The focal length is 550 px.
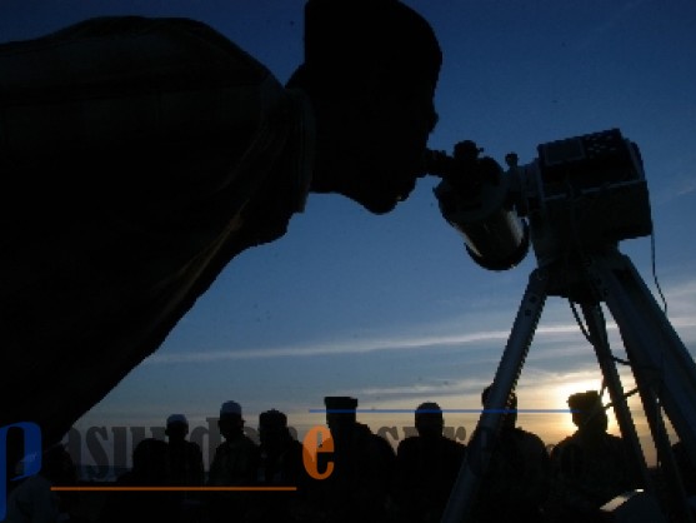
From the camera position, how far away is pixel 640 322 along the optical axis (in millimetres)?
2484

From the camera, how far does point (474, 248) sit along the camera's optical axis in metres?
3.17

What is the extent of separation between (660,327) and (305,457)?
3.85 m

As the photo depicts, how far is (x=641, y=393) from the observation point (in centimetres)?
257

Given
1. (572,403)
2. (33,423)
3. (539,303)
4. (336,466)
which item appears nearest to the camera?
(33,423)

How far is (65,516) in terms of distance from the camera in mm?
7213

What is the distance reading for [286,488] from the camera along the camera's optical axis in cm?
545

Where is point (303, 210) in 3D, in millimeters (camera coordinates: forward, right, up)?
(889, -72, 82)

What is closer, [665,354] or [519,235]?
[665,354]

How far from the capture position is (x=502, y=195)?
2772 mm

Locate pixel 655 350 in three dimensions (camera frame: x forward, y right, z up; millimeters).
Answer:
(2381, 1353, -393)

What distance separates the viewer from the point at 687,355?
232 cm

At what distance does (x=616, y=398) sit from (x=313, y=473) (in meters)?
3.00

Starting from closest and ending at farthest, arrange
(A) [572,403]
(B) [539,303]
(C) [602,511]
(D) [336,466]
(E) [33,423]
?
(E) [33,423] → (C) [602,511] → (B) [539,303] → (D) [336,466] → (A) [572,403]

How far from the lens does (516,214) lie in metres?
3.00

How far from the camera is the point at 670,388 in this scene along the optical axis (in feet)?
7.52

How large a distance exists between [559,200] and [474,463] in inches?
52.4

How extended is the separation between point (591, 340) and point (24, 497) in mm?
5834

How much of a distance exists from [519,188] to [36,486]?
5.85 meters

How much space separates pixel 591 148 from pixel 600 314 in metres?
1.01

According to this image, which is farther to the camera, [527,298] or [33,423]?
[527,298]

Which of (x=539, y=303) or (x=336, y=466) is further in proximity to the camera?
(x=336, y=466)

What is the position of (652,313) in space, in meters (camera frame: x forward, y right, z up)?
(2.51, 1.42, -0.24)
